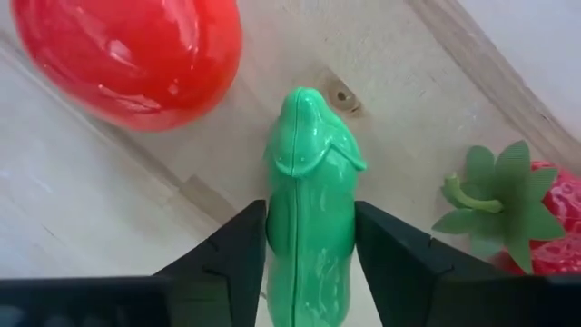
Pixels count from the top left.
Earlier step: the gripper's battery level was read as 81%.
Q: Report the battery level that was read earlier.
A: The battery level was 81%.
Q: What distance is the strawberry at (517, 213) from the camera at?
A: 3.6 inches
Q: Distance of the green pepper at (309, 200) from the lens?
A: 3.6 inches
Q: What's the depth to pixel (14, 82)?
A: 4.5 inches
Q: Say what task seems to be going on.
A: The gripper seems to be picking up or placing a green toy vegetable.
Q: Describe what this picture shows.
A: A dark gripper is around a shiny green toy vegetable above a pale wooden surface, with a glossy red object at the upper left and a toy strawberry with green leaves at the right.
Q: Taking depth into account, what's the distance between the strawberry at (517, 213) and the green pepper at (309, 200)?
A: 2.6 inches
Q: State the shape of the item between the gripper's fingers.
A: Long and rounded
